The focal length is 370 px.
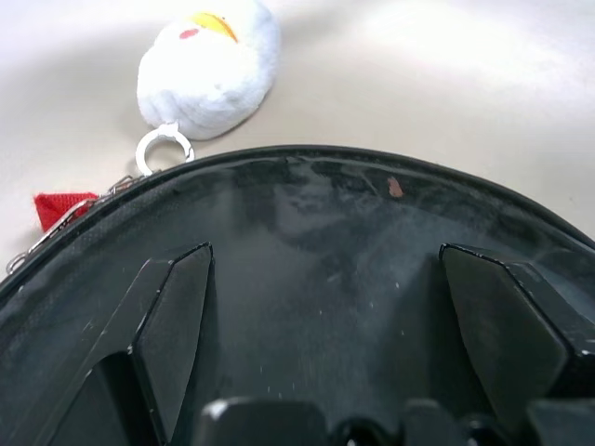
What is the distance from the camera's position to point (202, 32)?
150mm

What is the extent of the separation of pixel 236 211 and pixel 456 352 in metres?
0.077

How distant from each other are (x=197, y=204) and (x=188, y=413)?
0.064 metres

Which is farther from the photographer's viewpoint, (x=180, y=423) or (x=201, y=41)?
(x=201, y=41)

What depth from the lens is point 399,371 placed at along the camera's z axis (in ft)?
0.300

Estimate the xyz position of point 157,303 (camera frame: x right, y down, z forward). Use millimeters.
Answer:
(-26, 14, 67)

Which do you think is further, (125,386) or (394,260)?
(394,260)

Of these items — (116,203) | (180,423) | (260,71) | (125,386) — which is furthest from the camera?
(260,71)

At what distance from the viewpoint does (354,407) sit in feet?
0.288

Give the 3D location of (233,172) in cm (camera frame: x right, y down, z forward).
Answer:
(-2.2, -1.8, 12.7)

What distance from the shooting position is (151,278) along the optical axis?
0.246ft

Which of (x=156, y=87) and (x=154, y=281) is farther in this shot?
(x=156, y=87)

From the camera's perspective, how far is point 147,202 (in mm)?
119

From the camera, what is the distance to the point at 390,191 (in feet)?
0.402

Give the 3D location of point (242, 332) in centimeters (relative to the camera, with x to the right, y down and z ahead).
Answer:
(-1.5, 2.8, 9.8)

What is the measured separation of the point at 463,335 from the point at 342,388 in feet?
0.110

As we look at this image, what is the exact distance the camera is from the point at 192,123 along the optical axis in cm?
15.2

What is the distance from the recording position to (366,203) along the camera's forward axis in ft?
0.399

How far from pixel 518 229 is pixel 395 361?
0.057 m

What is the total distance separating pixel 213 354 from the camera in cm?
9.4

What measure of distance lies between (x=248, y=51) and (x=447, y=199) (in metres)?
0.105

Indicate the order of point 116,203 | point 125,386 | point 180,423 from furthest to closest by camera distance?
point 116,203 > point 180,423 > point 125,386

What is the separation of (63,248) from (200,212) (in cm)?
4.1
